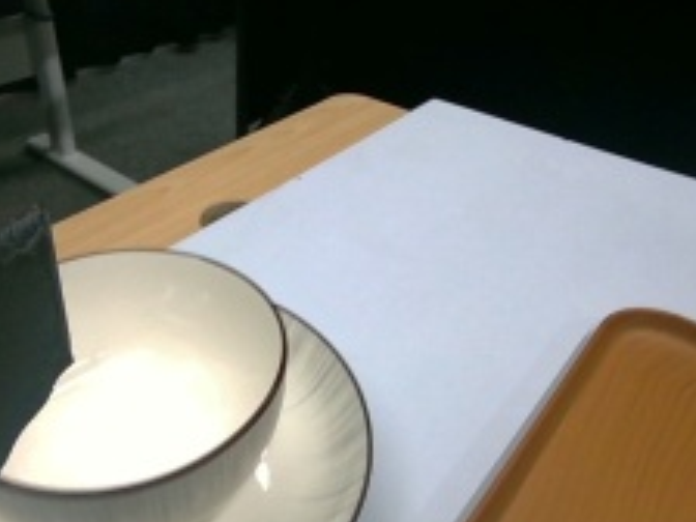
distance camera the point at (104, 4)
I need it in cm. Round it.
About 227 centimetres
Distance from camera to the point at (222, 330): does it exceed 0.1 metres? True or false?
True
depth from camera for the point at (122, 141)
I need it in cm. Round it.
About 197 centimetres
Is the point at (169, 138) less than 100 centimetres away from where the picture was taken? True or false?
False
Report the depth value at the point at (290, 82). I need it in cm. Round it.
About 150 centimetres
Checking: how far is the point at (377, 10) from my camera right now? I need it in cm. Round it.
About 123 centimetres
